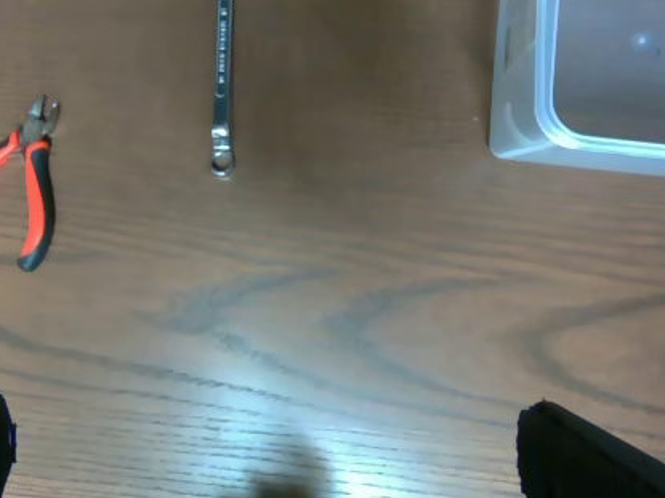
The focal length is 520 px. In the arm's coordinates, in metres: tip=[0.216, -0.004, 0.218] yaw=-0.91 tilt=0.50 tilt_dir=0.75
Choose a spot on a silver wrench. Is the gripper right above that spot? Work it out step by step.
Silver wrench: at (221, 164)
Going straight down, the gripper lands at: (283, 312)
Gap right in the image ≈ -0.039 m
Gap up in the image ≈ 0.092 m
Image right, in the arm's axes = (cos(yaw), sin(yaw)) = (cos(-0.91), sin(-0.91)) = (0.614, -0.790)
Image up, in the arm's axes = (-sin(yaw), cos(yaw)) = (0.790, 0.614)
Move = gap right · image right + gap up · image up = -0.039 · (0.614, -0.790) + 0.092 · (0.790, 0.614) = (0.049, 0.087) m
Target = tip + move = (0.216, -0.004) + (0.049, 0.087) = (0.265, 0.083) m
Length of the move = √(0.049² + 0.087²) = 0.100 m
Lined up (within 0.02 m)? 0.100 ≥ 0.02, so no
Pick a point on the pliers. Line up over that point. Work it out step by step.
Pliers: at (29, 140)
Going straight down, the gripper lands at: (283, 312)
Gap right in the image ≈ -0.163 m
Gap up in the image ≈ 0.108 m
Image right, in the arm's axes = (cos(yaw), sin(yaw)) = (cos(-0.91), sin(-0.91)) = (0.614, -0.790)
Image up, in the arm's axes = (-sin(yaw), cos(yaw)) = (0.790, 0.614)
Move = gap right · image right + gap up · image up = -0.163 · (0.614, -0.790) + 0.108 · (0.790, 0.614) = (-0.015, 0.195) m
Target = tip + move = (0.216, -0.004) + (-0.015, 0.195) = (0.201, 0.191) m
Length of the move = √((-0.015)² + 0.195²) = 0.196 m
Lined up already (within 0.02 m)? 0.196 ≥ 0.02, so no
